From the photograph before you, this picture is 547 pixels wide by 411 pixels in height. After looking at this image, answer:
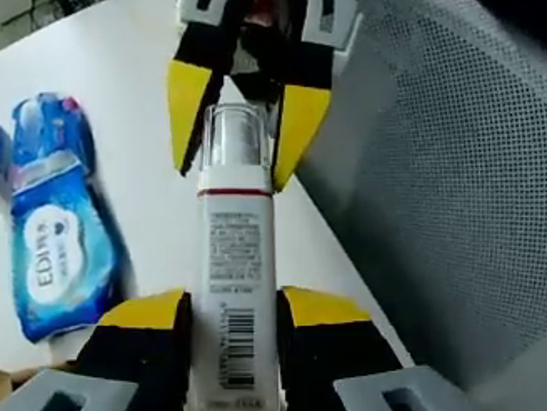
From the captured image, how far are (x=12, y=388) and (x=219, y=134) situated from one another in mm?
250

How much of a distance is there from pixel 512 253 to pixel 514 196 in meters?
0.042

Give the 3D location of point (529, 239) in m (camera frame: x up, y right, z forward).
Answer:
(-0.035, 0.183, 0.204)

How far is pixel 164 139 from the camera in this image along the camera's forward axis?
1.316 feet

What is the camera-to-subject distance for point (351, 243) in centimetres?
36.3

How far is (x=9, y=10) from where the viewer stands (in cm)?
186.8

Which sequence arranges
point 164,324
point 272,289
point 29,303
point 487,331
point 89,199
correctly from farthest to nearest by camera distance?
1. point 89,199
2. point 29,303
3. point 487,331
4. point 272,289
5. point 164,324

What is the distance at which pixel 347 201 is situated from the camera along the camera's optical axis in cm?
34.8

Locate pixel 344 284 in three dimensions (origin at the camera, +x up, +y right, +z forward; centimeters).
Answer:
(-7.5, 6.6, 31.8)

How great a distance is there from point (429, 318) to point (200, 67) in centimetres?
28.6

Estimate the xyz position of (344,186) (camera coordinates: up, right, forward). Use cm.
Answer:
(1.8, 7.0, 34.4)

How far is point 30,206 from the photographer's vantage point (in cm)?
32.2

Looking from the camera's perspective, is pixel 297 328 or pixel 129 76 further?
pixel 129 76

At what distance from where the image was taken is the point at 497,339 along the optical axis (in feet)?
0.739

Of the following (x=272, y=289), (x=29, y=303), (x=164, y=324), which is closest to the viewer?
(x=164, y=324)

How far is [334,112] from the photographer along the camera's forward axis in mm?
319

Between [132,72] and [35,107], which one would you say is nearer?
[35,107]

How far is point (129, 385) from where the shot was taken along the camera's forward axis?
0.064 meters

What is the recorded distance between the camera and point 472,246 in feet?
0.808

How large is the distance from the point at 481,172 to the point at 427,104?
0.222 ft

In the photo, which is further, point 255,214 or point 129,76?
point 129,76

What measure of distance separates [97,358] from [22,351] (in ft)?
1.070

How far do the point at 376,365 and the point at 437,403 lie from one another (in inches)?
0.75
